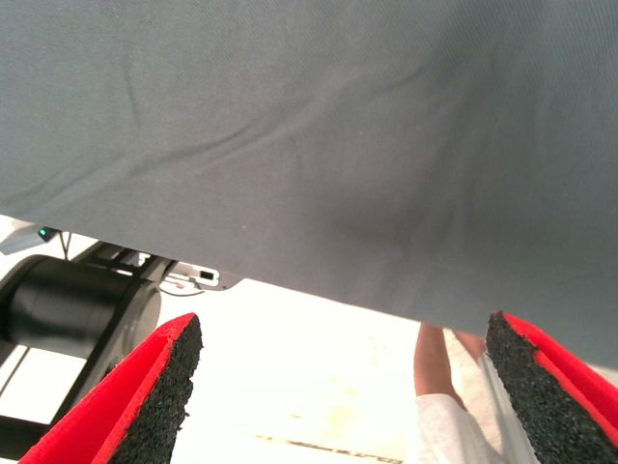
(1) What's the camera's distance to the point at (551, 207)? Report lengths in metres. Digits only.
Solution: 0.178
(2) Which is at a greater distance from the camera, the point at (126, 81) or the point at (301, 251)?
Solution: point at (301, 251)
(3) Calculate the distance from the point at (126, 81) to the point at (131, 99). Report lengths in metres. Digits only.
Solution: 0.007
